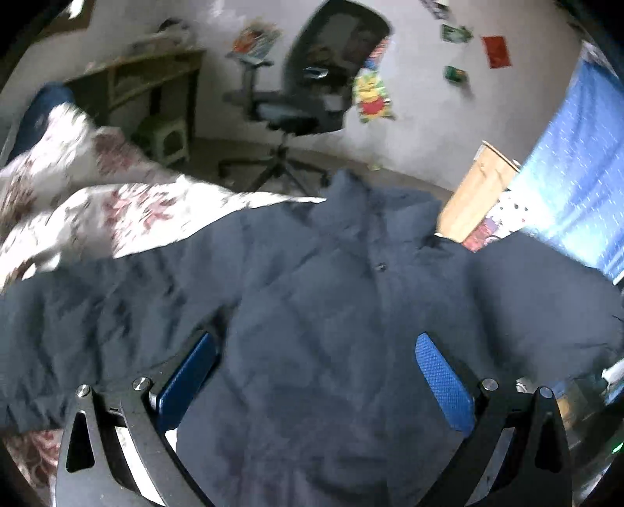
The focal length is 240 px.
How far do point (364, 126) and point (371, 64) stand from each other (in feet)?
1.65

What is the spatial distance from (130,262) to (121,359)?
12.6 cm

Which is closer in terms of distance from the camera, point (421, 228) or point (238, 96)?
point (421, 228)

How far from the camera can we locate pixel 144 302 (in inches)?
8.33

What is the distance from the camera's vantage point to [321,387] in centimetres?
19.7

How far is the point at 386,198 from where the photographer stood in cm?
39.0

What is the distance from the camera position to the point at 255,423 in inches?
6.50

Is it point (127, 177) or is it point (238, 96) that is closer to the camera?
point (127, 177)

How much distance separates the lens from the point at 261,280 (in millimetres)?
253

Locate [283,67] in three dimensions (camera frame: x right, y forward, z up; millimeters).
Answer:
(-95, 607, 667)

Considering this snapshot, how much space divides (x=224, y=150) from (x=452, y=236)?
5.091 ft

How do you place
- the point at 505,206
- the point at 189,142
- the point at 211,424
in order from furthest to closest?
the point at 189,142
the point at 505,206
the point at 211,424

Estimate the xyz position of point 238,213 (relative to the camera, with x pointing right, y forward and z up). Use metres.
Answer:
(-0.101, 0.314, 0.069)

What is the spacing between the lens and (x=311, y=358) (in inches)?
8.29

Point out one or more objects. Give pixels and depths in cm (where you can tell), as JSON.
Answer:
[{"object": "blue patterned curtain", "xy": [577, 174]}, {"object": "large dark navy padded jacket", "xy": [331, 311], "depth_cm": 23.6}, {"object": "small green stool", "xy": [167, 137], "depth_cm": 102.0}, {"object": "black office chair", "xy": [308, 97], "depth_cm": 72.4}, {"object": "wooden board", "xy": [479, 191], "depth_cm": 102.8}, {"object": "floral bedspread", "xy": [117, 210], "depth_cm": 29.0}]

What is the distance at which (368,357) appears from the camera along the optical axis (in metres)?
0.22

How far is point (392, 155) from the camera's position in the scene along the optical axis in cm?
174.9

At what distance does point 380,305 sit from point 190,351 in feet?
0.68
